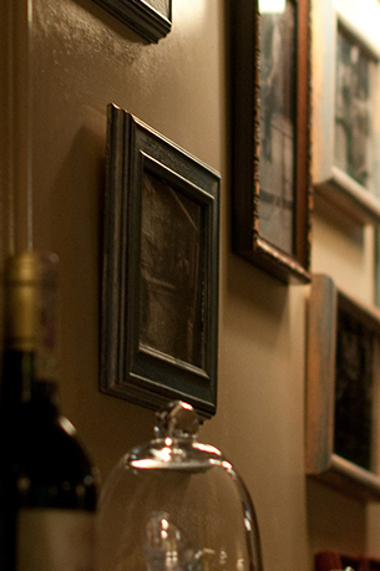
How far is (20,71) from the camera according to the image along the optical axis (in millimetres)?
1839

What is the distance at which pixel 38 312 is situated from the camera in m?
1.49

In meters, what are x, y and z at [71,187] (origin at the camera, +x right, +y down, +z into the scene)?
(-0.13, -0.11, 2.04)

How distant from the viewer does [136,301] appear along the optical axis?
2138mm

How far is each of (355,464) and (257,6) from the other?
85 centimetres

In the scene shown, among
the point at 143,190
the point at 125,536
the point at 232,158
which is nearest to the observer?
the point at 125,536

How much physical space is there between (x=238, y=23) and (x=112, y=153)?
23.0 inches

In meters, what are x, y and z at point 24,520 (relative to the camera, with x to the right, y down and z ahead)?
(-0.12, 0.18, 1.43)

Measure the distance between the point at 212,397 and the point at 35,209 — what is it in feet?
1.84

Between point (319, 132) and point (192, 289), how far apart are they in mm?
721

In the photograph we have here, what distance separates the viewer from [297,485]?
2.85m

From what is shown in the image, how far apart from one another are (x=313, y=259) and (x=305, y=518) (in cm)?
42

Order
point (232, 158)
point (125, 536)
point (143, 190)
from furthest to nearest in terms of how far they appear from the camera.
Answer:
point (232, 158)
point (143, 190)
point (125, 536)

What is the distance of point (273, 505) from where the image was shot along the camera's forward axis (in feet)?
8.95

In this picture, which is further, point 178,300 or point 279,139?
point 279,139

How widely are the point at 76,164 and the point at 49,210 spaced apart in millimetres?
101

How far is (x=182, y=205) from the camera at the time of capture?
2.31m

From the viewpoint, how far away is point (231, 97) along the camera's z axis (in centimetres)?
261

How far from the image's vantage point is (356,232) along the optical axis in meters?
3.33

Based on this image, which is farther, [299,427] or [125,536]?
[299,427]

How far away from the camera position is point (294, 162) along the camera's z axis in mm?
2829

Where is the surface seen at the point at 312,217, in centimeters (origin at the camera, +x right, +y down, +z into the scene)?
(19, -11, 299)

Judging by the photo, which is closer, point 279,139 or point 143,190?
point 143,190
